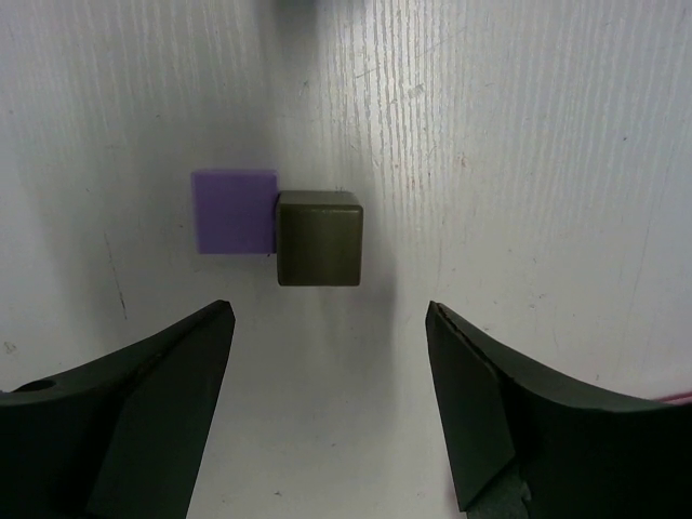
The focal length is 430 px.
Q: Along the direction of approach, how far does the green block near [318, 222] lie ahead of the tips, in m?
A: Looks like 0.018 m.
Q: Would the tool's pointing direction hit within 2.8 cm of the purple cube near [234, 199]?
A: No
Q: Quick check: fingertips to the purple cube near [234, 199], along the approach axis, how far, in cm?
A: Roughly 3.1 cm.
